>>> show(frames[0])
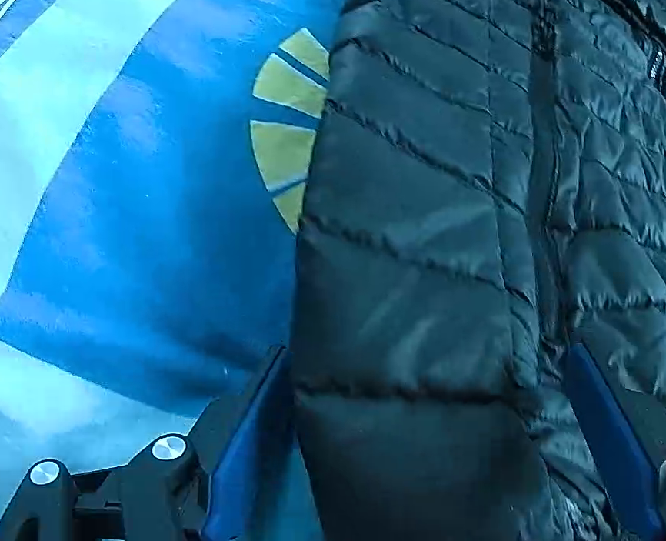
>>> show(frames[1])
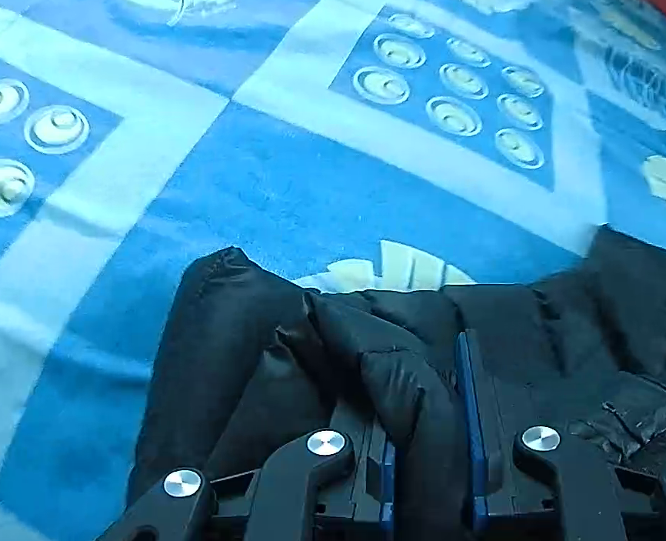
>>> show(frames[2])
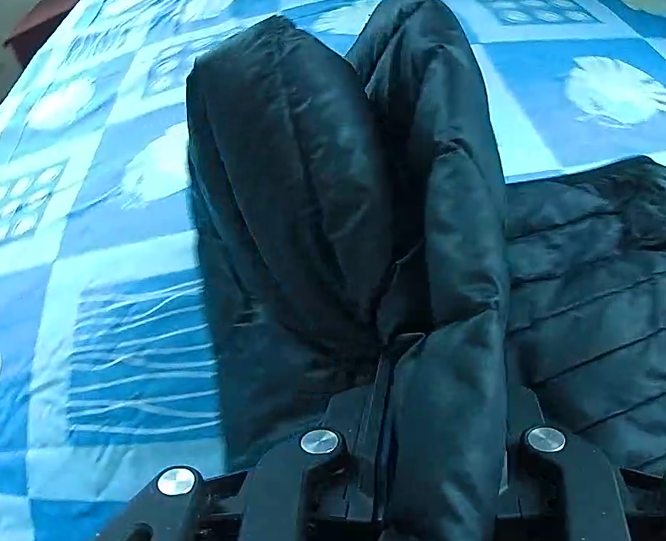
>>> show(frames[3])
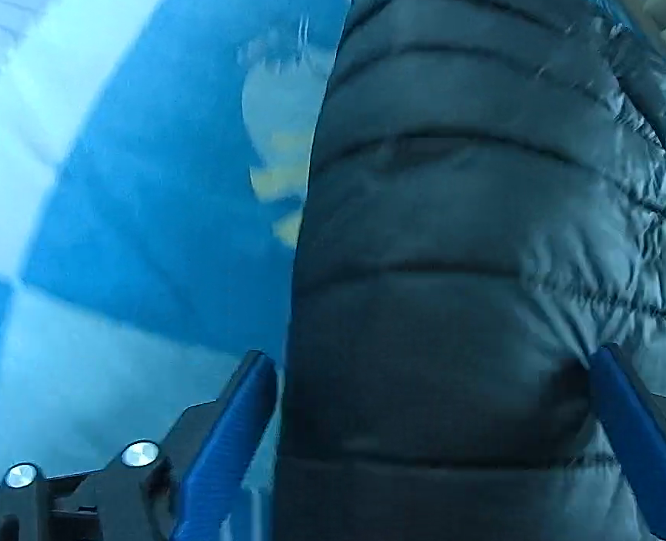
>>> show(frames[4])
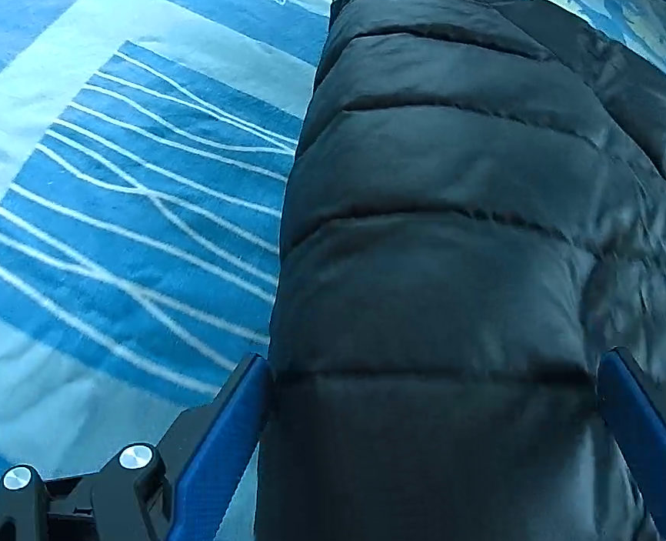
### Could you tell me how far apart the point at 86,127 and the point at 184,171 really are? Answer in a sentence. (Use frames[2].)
Measured point to point, the point at 86,127 and the point at 184,171 are 9.2 inches apart.

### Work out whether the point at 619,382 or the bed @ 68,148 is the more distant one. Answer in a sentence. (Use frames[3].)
Of the point at 619,382 and the bed @ 68,148, the more remote from the camera is the bed @ 68,148.

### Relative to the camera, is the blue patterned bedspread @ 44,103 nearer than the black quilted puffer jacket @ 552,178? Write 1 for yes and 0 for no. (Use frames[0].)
1

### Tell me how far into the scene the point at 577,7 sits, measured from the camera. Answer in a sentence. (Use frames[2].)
Relative to the camera, the point at 577,7 sits at a depth of 21.9 inches.

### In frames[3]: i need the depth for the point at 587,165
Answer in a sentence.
Looking through the camera, the point at 587,165 is about 4.5 inches away.

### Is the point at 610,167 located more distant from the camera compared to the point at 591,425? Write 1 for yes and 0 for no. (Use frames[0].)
1

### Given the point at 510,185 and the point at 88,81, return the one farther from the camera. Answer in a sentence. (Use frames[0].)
Comparing the point at 510,185 with the point at 88,81, the object at greater depth is the point at 510,185.

